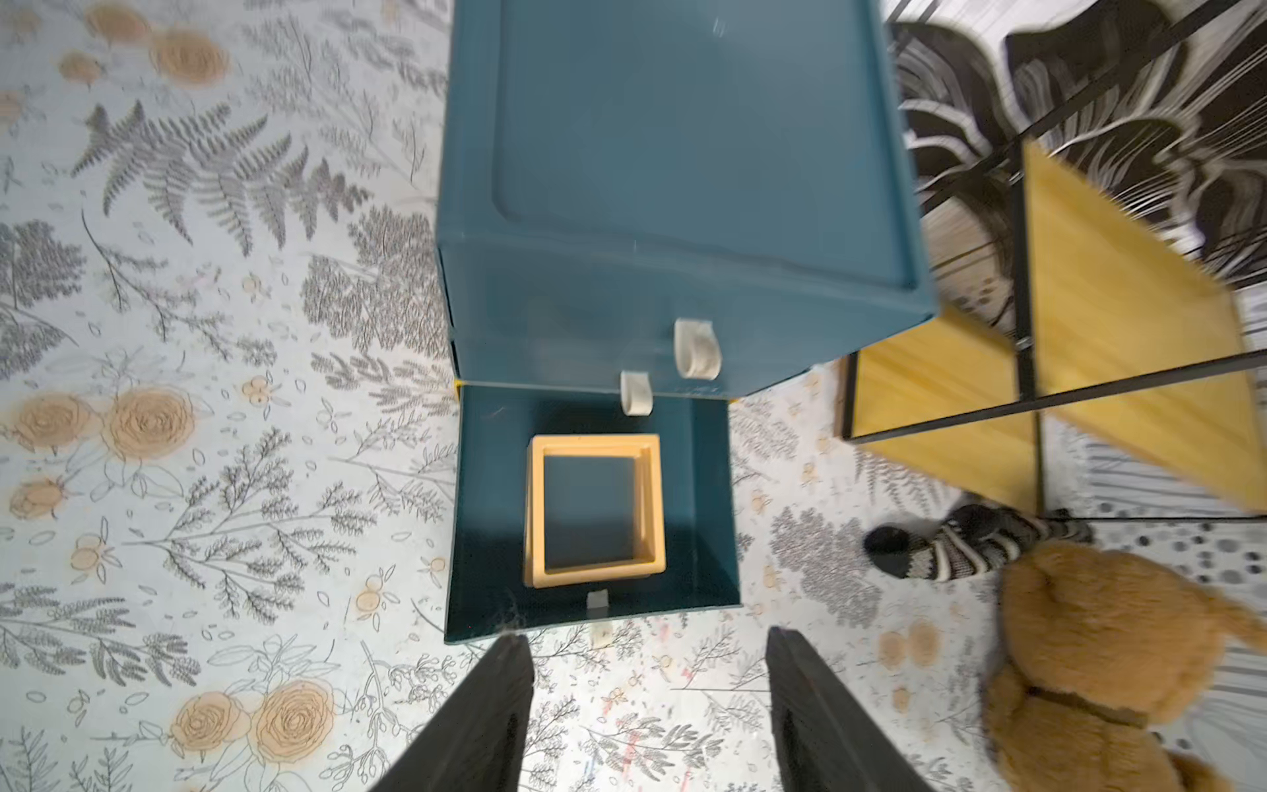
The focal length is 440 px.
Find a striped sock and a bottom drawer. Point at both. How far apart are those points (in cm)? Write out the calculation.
Striped sock: pixel (983, 537), depth ≈ 45.3 cm
Bottom drawer: pixel (495, 603), depth ≈ 29.8 cm
Difference in the image plane ≈ 44.8 cm
Depth difference = 45.3 - 29.8 = 15.5 cm
Total distance = sqrt(difference in the image plane^2 + depth difference^2) = sqrt(44.8^2 + 15.5^2) = 47.4 cm
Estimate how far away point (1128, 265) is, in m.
0.359
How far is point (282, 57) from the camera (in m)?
0.324
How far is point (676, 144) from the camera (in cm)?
15.6
